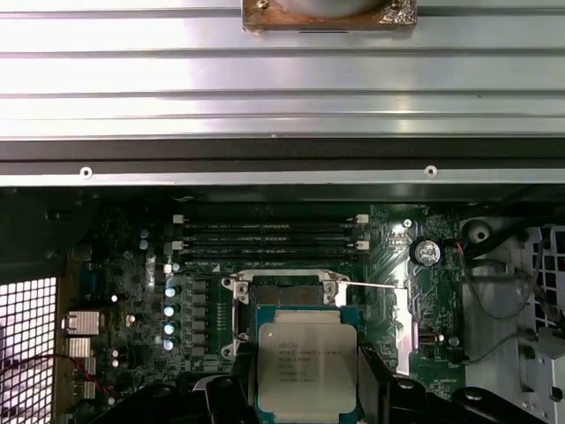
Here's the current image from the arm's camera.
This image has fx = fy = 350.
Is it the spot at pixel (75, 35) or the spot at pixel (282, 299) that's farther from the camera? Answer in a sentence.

I'd go with the spot at pixel (75, 35).

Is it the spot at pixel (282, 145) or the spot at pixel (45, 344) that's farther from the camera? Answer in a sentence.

I'd go with the spot at pixel (45, 344).

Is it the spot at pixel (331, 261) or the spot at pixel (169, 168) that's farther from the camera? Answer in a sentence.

I'd go with the spot at pixel (331, 261).

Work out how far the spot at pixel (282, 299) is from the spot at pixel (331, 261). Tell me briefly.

5.0 cm

